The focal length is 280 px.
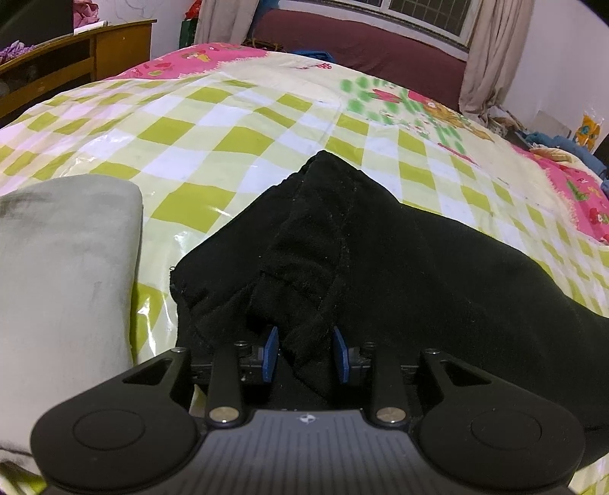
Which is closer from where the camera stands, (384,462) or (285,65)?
(384,462)

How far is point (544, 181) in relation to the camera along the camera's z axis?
0.606 meters

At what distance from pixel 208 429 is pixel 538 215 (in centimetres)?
67.7

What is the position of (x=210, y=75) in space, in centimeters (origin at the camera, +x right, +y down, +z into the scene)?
(-17.9, -34.9, 41.1)

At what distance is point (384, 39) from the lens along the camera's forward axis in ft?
4.589

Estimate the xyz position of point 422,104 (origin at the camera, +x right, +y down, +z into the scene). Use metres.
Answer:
(0.377, -0.532, 0.769)

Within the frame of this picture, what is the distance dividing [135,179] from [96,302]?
0.151 m

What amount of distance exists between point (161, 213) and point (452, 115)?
0.980 meters

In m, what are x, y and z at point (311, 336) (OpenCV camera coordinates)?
(0.002, 0.035, 0.139)

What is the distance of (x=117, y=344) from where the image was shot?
0.112m

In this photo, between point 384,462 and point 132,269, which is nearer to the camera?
point 384,462

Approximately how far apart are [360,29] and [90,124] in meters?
1.901

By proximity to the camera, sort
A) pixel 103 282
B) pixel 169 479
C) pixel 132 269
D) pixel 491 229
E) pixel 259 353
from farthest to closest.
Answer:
pixel 491 229, pixel 132 269, pixel 103 282, pixel 259 353, pixel 169 479

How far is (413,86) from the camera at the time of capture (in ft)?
5.046

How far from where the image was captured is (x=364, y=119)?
468 mm

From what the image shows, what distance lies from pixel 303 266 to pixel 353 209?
69mm

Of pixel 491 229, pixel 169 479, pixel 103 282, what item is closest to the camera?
pixel 169 479

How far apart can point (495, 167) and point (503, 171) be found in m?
0.035

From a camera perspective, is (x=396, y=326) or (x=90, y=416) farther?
(x=396, y=326)

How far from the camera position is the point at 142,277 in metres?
0.167

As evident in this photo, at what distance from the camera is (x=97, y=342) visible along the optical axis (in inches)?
4.17

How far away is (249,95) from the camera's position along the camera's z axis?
385 millimetres

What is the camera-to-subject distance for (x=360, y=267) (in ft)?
0.567
